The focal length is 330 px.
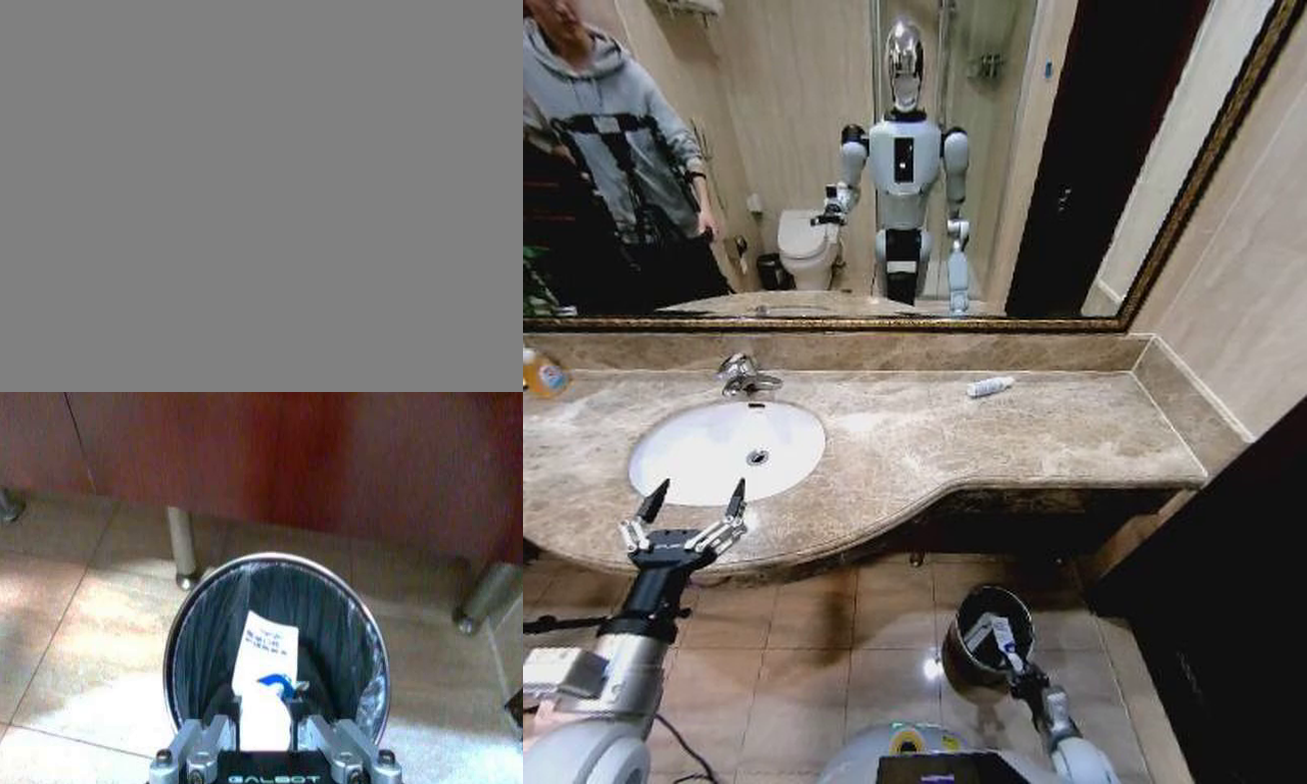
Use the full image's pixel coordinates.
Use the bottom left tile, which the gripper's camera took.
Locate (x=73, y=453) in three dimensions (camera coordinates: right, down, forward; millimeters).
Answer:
(-260, -140, 452)

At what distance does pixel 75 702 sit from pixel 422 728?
0.605 metres

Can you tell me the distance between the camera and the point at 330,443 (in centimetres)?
43.5

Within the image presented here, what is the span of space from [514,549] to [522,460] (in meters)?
0.117

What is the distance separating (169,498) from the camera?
501 mm

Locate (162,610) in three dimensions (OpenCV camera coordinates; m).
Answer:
(-0.206, 0.036, 0.674)

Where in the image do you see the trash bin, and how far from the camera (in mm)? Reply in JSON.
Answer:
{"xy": [345, 630], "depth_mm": 386}

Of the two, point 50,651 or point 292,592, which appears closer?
point 292,592

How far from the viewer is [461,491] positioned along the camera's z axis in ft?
1.499

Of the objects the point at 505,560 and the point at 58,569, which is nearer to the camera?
the point at 505,560

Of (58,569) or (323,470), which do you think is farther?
(58,569)

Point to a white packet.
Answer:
[264, 666]

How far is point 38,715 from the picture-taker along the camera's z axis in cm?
54.6

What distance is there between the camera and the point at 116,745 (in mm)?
529

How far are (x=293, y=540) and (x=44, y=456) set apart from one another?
1.679ft

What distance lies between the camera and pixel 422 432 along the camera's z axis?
41.7 centimetres

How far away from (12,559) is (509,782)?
1.017 m

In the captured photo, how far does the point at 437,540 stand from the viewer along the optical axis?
50.6 cm

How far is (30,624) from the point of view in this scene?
64.0 centimetres
